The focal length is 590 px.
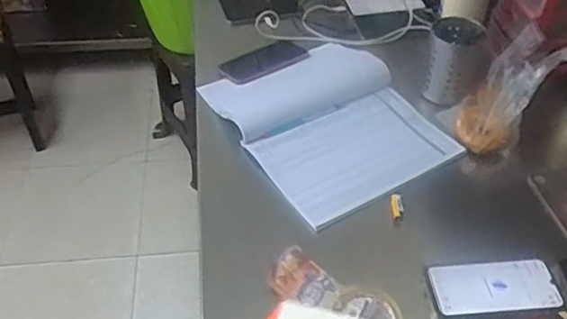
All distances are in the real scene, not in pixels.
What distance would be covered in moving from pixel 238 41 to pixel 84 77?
0.72 metres

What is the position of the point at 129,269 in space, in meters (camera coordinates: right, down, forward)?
(-0.420, 0.300, 1.613)

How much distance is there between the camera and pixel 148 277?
1.59 metres

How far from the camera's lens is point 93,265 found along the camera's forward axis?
1594mm

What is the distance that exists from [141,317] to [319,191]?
847 mm

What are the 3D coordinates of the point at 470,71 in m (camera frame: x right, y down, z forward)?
(0.312, -0.146, 0.990)

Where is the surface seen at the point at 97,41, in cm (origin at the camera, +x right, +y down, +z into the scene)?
(-61.2, -39.0, 195.2)

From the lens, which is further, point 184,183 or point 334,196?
point 184,183

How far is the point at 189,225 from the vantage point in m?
1.71

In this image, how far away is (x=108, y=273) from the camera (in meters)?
1.59

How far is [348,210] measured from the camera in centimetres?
85.8

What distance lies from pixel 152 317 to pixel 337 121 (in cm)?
83.2

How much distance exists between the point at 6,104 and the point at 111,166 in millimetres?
357

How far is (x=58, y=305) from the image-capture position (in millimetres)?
1521

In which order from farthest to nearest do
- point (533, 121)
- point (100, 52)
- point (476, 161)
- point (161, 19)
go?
point (100, 52), point (161, 19), point (533, 121), point (476, 161)

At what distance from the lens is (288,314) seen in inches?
11.30

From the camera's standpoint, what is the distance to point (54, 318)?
1497mm

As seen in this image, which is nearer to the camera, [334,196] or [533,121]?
[334,196]

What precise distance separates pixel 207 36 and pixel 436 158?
0.75 meters

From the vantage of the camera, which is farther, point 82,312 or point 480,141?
point 82,312

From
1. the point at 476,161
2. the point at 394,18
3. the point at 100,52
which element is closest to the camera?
the point at 476,161

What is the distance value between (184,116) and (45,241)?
55.9 centimetres

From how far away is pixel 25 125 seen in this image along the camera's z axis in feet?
5.84
